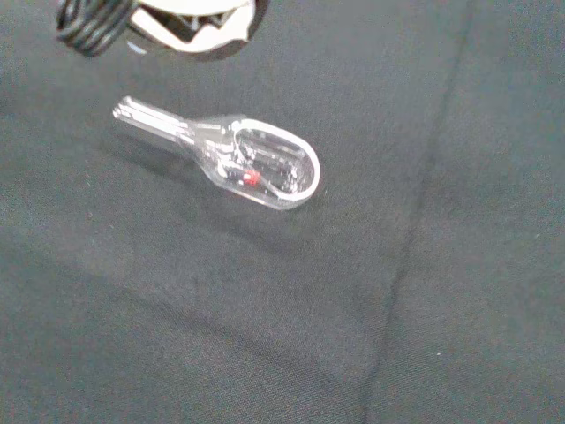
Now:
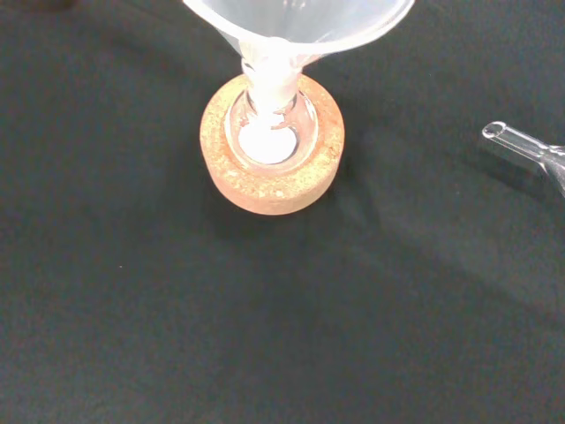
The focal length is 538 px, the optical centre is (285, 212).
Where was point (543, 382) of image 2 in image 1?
[174, 401]
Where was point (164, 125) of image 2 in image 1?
out of view
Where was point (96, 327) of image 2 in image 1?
out of view
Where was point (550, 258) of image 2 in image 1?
[196, 248]
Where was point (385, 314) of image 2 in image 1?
out of view
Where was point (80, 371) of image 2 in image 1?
out of view
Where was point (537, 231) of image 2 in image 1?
[182, 220]
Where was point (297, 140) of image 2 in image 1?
out of view
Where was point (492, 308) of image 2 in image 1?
[116, 315]
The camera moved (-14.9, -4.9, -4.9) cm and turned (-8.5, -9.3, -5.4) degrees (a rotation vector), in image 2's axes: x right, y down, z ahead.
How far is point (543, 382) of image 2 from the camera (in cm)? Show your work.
Same point in image 1: (174, 401)
Lens distortion: small
With the camera's turn undone = (174, 401) rotated by (8.5, 9.3, 5.4) degrees = (253, 306)
Parallax in x = 253 - 543 = -290 px
Pixels from centre = 253 - 285 = -32 px
Depth = (focal length × move right - pixels from centre × move ahead) / parallax = (538 × (-14.9) - (-32) × (-4.9)) / (-290) = (-8016.2 - 156.8) / (-290) = -8173 / (-290) = 28.2 cm
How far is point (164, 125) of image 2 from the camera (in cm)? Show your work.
Same point in image 1: out of view, so can't triangulate
Depth ≈ 32.5 cm
